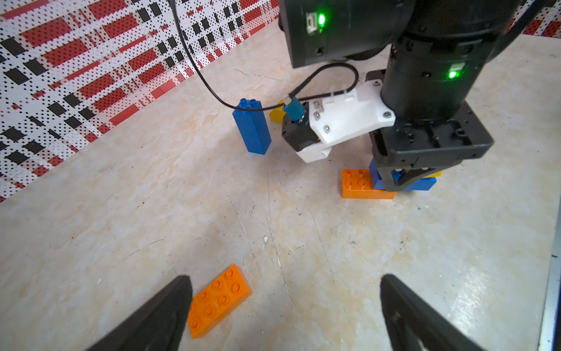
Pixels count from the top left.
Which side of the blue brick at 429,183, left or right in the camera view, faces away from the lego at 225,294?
right
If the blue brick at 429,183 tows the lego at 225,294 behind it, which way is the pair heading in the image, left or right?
right
